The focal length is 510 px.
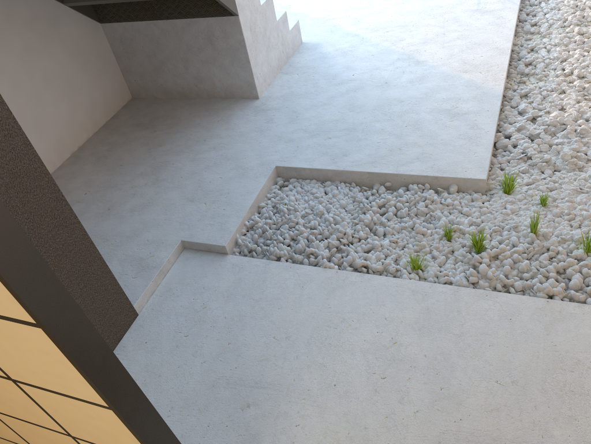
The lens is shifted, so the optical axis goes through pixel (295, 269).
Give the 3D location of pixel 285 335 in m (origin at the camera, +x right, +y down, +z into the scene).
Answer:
(-0.04, 0.28, 2.23)

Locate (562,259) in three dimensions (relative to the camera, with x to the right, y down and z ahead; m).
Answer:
(1.17, -0.05, 2.23)

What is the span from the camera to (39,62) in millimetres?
3286

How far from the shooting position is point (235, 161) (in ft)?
10.4

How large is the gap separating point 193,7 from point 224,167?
1.14 meters

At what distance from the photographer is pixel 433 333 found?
2.10 meters

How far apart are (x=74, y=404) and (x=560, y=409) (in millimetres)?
1577

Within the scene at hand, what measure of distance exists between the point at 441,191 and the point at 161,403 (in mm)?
1759

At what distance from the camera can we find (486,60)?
3489 mm

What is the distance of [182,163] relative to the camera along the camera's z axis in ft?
10.7

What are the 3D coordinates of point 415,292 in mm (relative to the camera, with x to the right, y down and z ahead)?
(532, 100, 2262)

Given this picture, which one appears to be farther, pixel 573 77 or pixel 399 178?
pixel 573 77

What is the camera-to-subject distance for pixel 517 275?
2271 mm

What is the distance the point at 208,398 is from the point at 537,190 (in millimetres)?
1933

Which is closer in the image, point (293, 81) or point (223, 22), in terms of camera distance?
point (223, 22)

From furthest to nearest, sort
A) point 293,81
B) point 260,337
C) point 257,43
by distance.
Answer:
point 293,81, point 257,43, point 260,337

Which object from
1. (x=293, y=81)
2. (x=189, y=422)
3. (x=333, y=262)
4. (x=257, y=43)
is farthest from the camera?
(x=293, y=81)

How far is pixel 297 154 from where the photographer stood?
10.2 ft

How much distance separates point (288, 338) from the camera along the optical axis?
2.21 meters

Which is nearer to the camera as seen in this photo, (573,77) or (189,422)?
(189,422)

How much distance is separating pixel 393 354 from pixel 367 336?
14 cm

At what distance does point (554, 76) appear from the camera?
3.39 metres

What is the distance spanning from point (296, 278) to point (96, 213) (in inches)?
54.4
